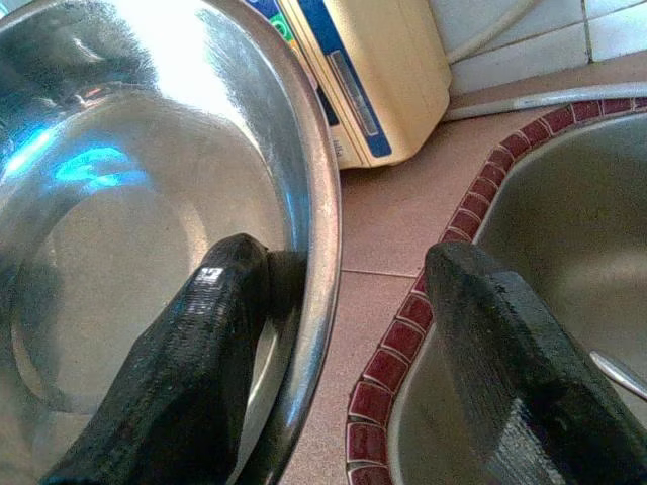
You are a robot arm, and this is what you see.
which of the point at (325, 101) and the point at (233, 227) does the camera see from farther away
the point at (325, 101)
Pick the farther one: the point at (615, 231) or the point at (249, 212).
the point at (615, 231)
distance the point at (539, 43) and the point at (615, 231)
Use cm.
about 17 centimeters
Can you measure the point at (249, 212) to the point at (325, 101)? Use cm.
about 22 centimeters
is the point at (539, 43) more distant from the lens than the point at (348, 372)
yes
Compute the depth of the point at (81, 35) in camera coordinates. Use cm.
about 15 centimeters
